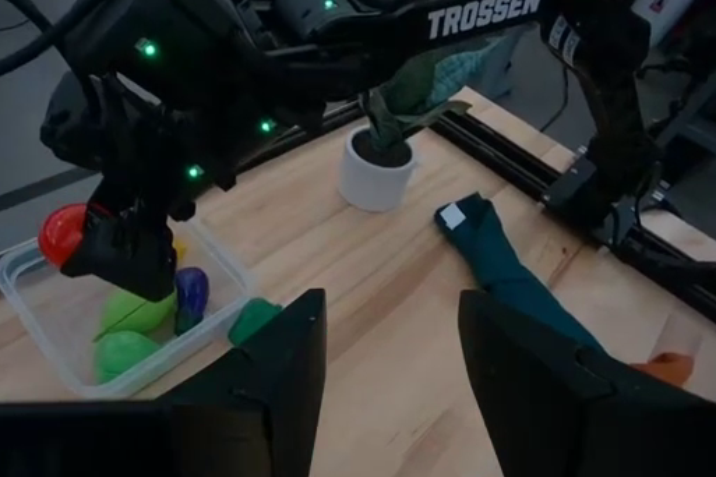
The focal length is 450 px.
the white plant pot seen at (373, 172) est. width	9.0 centimeters
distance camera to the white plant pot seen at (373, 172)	57.0 centimeters
